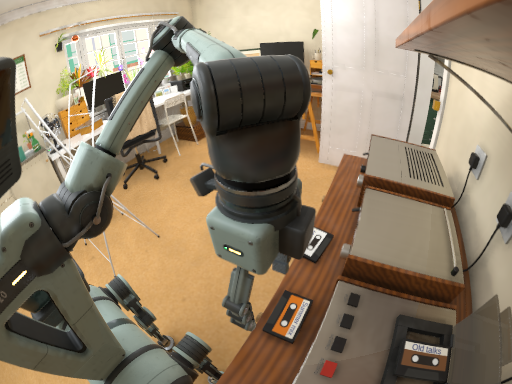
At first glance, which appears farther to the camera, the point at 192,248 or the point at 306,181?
the point at 306,181

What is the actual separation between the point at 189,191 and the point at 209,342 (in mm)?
1464

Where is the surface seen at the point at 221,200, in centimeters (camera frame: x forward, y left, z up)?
(16.7, 2.6, -0.6)

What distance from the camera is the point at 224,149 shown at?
5.16 inches

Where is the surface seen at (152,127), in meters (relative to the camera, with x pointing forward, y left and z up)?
(2.252, 1.157, 0.721)

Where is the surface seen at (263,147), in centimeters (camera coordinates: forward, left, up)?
(13.6, -0.5, 2.7)

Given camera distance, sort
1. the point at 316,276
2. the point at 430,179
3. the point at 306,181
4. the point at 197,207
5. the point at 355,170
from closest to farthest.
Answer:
the point at 316,276 < the point at 430,179 < the point at 355,170 < the point at 197,207 < the point at 306,181

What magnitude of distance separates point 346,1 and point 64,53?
303.7 centimetres

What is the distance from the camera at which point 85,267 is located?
4.499ft

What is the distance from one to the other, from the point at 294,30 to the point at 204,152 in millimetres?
2127

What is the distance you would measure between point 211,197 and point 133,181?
1.138 meters

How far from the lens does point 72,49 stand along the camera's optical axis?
162.67 inches

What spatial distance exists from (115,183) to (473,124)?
3.297 feet

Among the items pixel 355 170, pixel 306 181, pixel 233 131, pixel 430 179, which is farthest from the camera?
pixel 306 181

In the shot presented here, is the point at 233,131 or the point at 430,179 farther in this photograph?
the point at 430,179

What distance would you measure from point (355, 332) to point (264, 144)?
34.5cm

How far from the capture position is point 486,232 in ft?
1.121

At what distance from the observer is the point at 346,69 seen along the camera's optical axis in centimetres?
169.9

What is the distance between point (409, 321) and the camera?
0.273m

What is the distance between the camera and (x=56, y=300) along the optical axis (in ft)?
0.782

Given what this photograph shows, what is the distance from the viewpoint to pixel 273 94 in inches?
4.69

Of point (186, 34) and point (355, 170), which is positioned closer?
point (186, 34)

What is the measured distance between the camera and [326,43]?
5.393 feet
